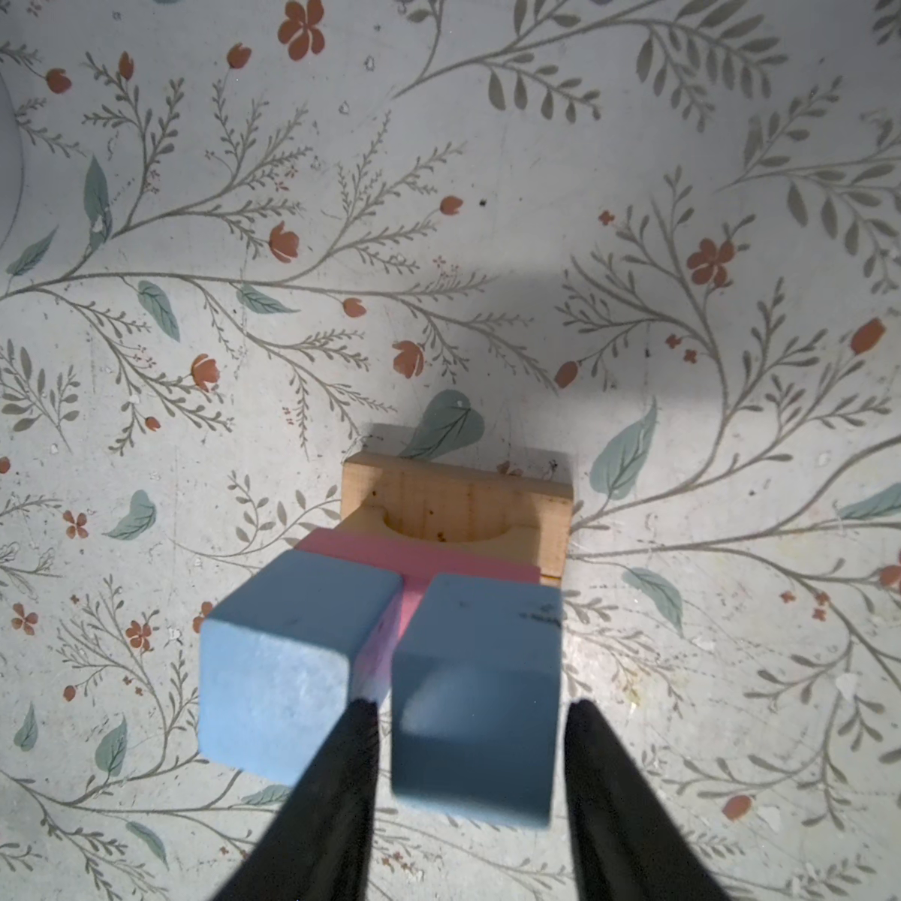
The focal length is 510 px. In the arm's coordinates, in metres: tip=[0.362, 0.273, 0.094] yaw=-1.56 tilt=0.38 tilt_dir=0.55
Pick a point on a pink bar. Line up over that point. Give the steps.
Pink bar: pixel (420, 561)
Spot straight below the gripper: (467, 727)
Offset right in the picture ≈ -0.018 m
Offset up in the picture ≈ 0.018 m
Picture right, in the arm's axes = (cos(yaw), sin(yaw)) = (cos(-1.56), sin(-1.56)) = (0.011, -1.000)
Picture up, in the arm's axes = (-sin(yaw), cos(yaw)) = (1.000, 0.011)
Move = offset right × picture right + offset up × picture up = -0.018 × (0.011, -1.000) + 0.018 × (1.000, 0.011) = (0.018, 0.018) m
Target = tip + move = (0.362, 0.273) + (0.018, 0.018) = (0.380, 0.291) m
Distance to move = √(0.018² + 0.018²) = 0.025 m
Lined up before moving (within 0.02 m)? 0.025 ≥ 0.02, so no
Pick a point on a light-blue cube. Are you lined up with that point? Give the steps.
Light-blue cube: pixel (296, 640)
Spot straight below the gripper: (467, 727)
Offset right in the picture ≈ -0.029 m
Offset up in the picture ≈ 0.017 m
Picture right, in the arm's axes = (cos(yaw), sin(yaw)) = (cos(-1.56), sin(-1.56)) = (0.011, -1.000)
Picture up, in the arm's axes = (-sin(yaw), cos(yaw)) = (1.000, 0.011)
Move = offset right × picture right + offset up × picture up = -0.029 × (0.011, -1.000) + 0.017 × (1.000, 0.011) = (0.017, 0.029) m
Target = tip + move = (0.362, 0.273) + (0.017, 0.029) = (0.379, 0.302) m
Distance to move = √(0.017² + 0.029²) = 0.034 m
Lined up (within 0.02 m)? 0.034 ≥ 0.02, so no
